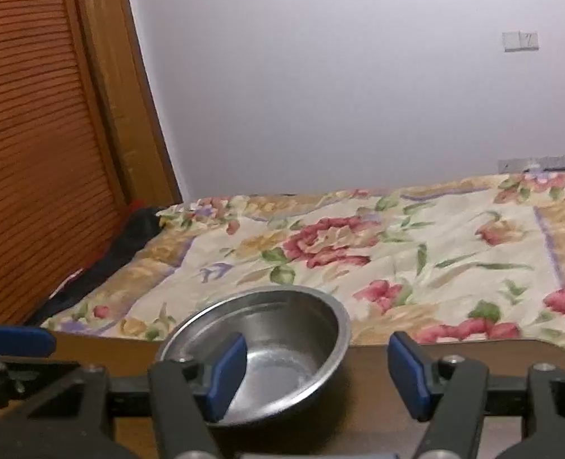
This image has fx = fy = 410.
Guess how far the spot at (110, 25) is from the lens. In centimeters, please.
185.8cm
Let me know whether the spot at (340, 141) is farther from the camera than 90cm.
Yes
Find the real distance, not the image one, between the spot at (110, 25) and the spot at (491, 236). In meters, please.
2.025m
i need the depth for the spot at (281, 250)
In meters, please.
1.071m
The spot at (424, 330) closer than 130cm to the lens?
Yes
